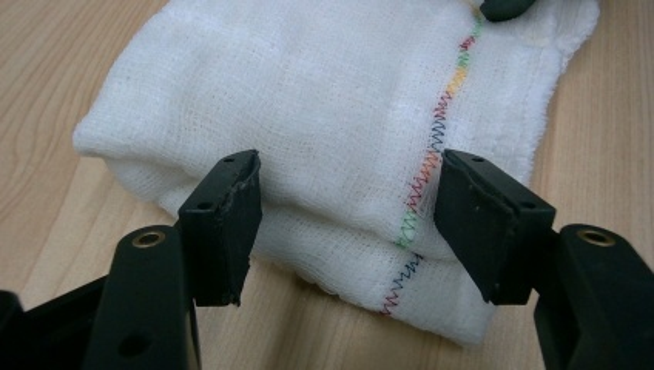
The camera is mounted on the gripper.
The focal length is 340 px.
### How far does the surface at (593, 191) lie from the point of view of this shot? Round it.
about 0.12 m

### At what distance from the camera does the surface at (542, 102) appear? Round it.
about 0.11 m

### Work out how far the surface at (542, 102) is from the surface at (360, 131). Round it.
about 0.06 m

### From the camera, how far is the surface at (187, 241)? Round it.
about 0.06 m

### How much farther away does the surface at (566, 74) sit than the surface at (360, 131)? Round it.
about 0.04 m

